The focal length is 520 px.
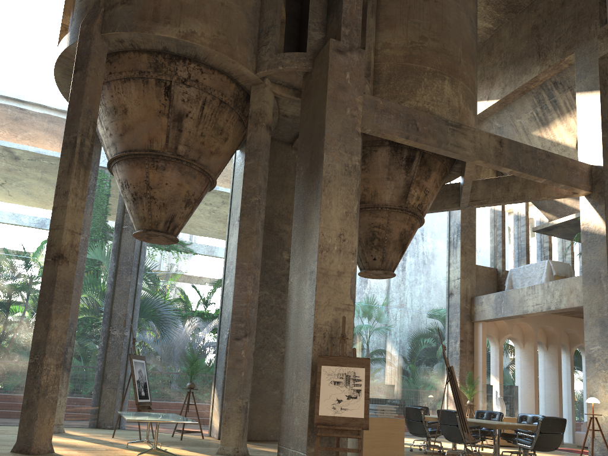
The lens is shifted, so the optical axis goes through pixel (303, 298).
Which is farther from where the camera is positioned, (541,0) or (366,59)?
(541,0)

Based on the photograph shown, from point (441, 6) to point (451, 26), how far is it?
44 cm

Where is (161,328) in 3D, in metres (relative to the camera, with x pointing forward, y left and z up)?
(41.46, 11.30, -2.34)

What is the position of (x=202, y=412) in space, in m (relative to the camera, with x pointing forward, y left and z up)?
(39.11, 7.59, -8.57)

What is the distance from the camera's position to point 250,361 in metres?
8.49

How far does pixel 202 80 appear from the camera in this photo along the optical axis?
28.9 ft

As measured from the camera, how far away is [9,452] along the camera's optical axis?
7.03m

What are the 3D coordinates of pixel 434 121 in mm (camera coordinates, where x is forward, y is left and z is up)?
(9875, -2478, 3352)

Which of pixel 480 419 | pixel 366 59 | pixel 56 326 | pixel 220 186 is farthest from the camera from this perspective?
pixel 220 186

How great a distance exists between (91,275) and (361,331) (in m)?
26.1

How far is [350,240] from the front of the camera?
7.75m

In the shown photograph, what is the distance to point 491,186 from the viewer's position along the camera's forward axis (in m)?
12.4

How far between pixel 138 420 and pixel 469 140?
789 cm

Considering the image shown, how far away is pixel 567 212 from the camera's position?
14945 millimetres

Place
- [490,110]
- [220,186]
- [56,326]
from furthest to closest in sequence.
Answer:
1. [220,186]
2. [490,110]
3. [56,326]

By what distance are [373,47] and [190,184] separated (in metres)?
4.33

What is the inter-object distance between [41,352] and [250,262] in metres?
3.37

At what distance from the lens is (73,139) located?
25.5ft

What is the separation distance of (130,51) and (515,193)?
342 inches

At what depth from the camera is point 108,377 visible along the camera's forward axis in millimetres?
11376

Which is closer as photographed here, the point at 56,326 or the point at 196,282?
the point at 56,326

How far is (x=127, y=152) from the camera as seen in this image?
8990mm

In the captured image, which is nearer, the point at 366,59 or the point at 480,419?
the point at 366,59
